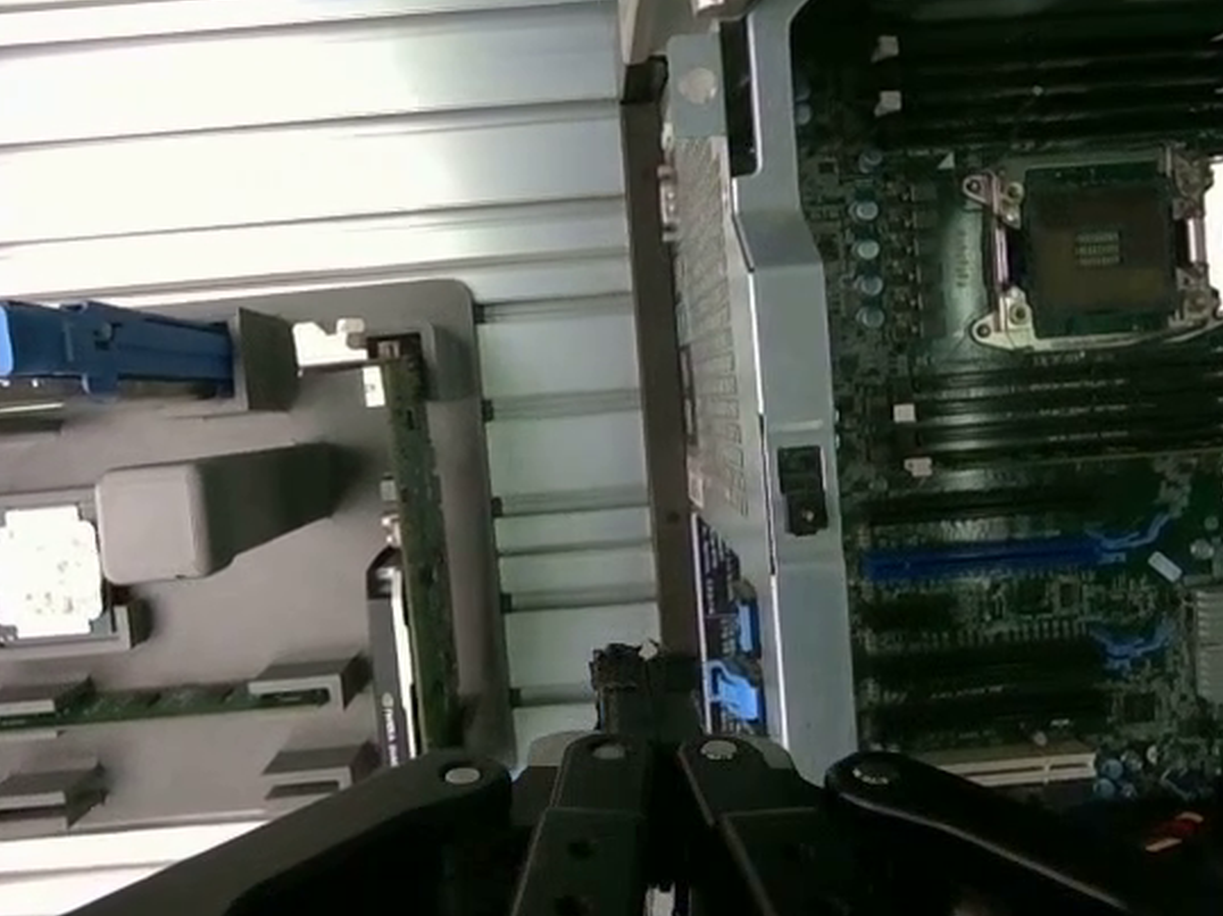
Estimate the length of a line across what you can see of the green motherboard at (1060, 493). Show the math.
True size ≈ 29.7 cm
Opposite edges: (1060, 21), (1060, 787)
Apparent size = 787 - 21 = 766 px
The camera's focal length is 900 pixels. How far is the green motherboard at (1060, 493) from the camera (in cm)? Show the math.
Distance = focal length · true size / apparent size = 900 · 29.7 / 766 = 34.9 cm
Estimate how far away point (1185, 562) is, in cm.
35.2
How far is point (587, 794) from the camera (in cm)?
9.6
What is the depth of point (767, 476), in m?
0.200
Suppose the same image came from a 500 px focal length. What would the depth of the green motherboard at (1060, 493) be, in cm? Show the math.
Distance = focal length · true size / apparent size = 500 · 29.7 / 766 = 19.4 cm
